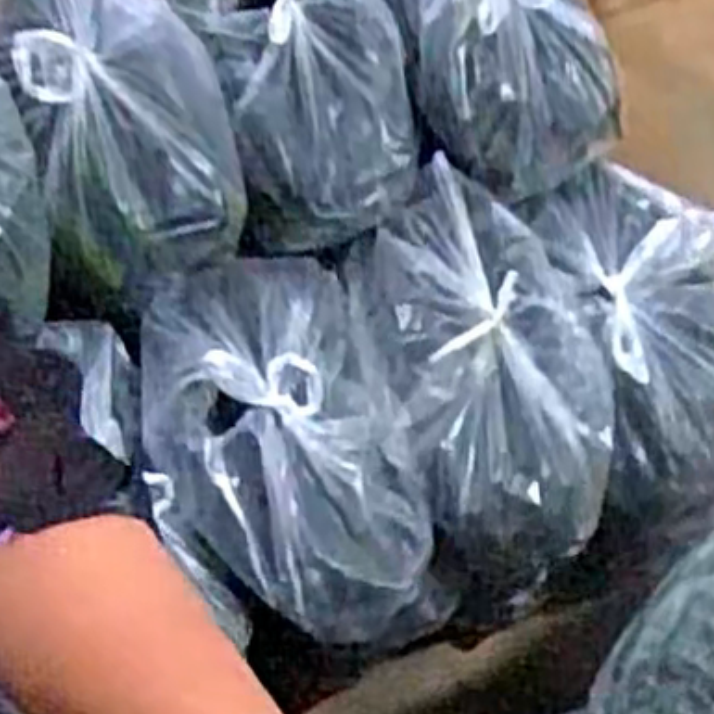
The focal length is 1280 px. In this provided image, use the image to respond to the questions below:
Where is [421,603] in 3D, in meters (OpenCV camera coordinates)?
(0.054, 0.203, 1.043)

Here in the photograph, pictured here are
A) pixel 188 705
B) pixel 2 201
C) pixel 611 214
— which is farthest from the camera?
pixel 611 214

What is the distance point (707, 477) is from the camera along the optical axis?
110.2 cm

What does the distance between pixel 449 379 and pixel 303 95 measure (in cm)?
26.6

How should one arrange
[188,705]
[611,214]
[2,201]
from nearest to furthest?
[188,705]
[2,201]
[611,214]

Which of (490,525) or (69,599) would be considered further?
(490,525)

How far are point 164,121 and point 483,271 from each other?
289 mm

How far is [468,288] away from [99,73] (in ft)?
1.126

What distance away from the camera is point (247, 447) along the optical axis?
1.005 m

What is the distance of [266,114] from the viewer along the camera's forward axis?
1.092 m

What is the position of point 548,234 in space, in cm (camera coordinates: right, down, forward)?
(17.2, -10.9, 118.0)

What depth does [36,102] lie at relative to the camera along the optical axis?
103.0 centimetres

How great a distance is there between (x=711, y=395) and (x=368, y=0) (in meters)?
0.446

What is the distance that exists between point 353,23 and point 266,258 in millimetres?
211

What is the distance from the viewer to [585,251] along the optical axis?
1.159m

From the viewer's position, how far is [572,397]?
3.469 feet

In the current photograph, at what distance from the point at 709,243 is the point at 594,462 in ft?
0.845

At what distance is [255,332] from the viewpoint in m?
1.043

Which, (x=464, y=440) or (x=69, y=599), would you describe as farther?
(x=464, y=440)

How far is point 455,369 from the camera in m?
1.058

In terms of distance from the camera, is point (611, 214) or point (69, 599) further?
point (611, 214)

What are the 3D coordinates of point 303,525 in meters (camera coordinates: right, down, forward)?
(-0.042, 0.131, 0.985)

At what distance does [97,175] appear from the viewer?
103.3 cm
